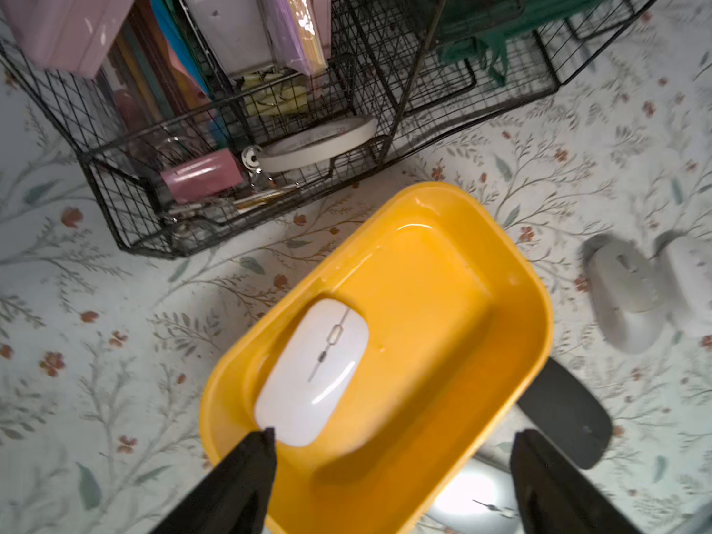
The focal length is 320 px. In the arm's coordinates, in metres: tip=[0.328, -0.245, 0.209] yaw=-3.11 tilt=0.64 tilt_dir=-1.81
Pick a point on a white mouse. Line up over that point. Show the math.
White mouse: at (312, 370)
Spot straight below the gripper: (347, 365)
Offset right in the picture ≈ -0.027 m
Offset up in the picture ≈ -0.003 m
Picture right, in the arm's axes = (cos(yaw), sin(yaw)) = (cos(-3.11), sin(-3.11)) = (-1.000, -0.032)
Picture up, in the arm's axes = (-sin(yaw), cos(yaw)) = (0.032, -1.000)
Move = offset right × picture right + offset up × picture up = -0.027 × (-1.000, -0.032) + (-0.003) × (0.032, -1.000) = (0.027, 0.004) m
Target = tip + move = (0.328, -0.245) + (0.027, 0.004) = (0.355, -0.241) m
Distance to move = √(0.027² + 0.004²) = 0.027 m
Lined up already (within 0.02 m)? 0.027 ≥ 0.02, so no
